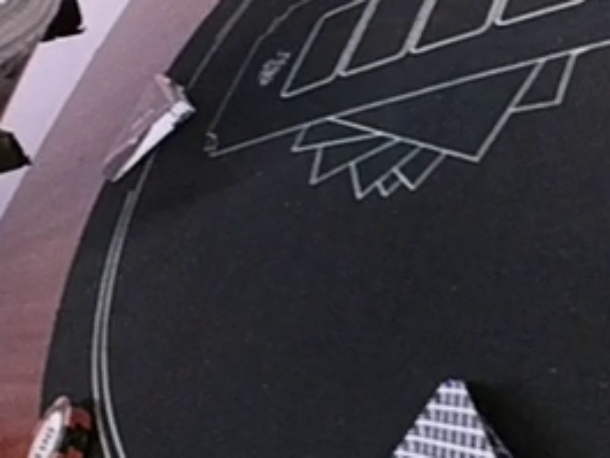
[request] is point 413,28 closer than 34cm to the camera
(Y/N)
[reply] Y
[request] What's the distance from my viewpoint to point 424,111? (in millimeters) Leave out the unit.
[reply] 227
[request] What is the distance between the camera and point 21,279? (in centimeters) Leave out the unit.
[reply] 46.7
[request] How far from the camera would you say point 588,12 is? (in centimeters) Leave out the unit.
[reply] 19.6
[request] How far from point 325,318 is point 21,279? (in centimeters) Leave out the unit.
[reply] 31.8
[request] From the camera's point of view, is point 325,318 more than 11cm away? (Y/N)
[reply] Y
